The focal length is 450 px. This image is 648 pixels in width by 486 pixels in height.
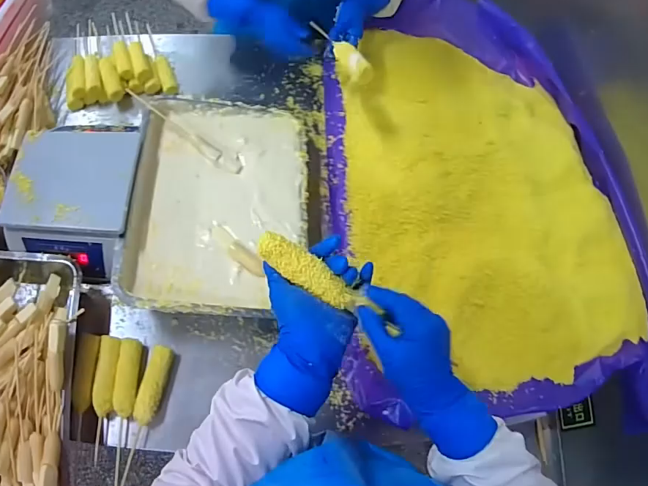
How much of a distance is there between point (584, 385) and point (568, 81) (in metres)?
0.713

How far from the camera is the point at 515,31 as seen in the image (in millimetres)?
1002

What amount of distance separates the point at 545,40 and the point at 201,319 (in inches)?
46.23

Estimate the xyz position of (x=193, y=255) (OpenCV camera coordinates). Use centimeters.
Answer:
(-19.9, 2.2, 67.0)

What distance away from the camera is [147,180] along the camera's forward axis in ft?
2.297

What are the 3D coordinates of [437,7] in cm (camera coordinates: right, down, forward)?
(28.5, -57.8, 98.4)

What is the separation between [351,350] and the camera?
0.668 metres

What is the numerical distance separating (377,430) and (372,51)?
0.758 metres

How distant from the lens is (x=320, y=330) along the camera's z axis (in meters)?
0.443

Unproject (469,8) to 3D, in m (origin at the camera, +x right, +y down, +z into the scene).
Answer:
(0.379, -0.596, 1.005)

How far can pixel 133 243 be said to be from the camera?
64.8 centimetres

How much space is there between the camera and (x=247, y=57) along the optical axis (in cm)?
96.4

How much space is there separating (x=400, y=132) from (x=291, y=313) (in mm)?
480

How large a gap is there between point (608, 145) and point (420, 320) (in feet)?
2.253

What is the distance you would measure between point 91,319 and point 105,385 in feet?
0.425

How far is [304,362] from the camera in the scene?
42.6cm

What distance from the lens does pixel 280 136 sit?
78.6 cm

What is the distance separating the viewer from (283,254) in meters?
0.468
